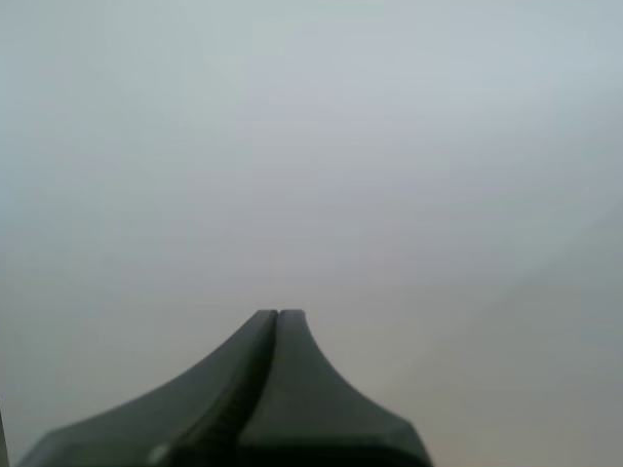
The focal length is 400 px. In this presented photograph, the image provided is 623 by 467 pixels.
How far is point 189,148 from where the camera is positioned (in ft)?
1.773

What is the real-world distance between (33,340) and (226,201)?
1.127ft

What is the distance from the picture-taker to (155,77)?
20.82 inches

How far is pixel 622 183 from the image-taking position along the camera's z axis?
1.739 feet

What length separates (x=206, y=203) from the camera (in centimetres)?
55.0

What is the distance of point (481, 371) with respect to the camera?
0.563m

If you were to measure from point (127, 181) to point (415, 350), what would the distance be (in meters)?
0.463

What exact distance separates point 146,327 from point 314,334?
23.9 cm

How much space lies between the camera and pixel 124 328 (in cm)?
57.3

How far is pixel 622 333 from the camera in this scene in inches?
21.63

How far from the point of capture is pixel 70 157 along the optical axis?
0.544 meters

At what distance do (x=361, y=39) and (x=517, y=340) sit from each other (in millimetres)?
469

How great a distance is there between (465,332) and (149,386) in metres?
0.461

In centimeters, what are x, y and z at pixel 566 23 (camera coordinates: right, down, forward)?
(33.6, -27.8, 51.1)

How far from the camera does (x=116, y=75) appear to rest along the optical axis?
530 millimetres

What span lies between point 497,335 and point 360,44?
443 mm

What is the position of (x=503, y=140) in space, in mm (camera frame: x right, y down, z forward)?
(259, -126, 529)

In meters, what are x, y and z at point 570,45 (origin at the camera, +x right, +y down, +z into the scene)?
(0.343, -0.250, 0.514)
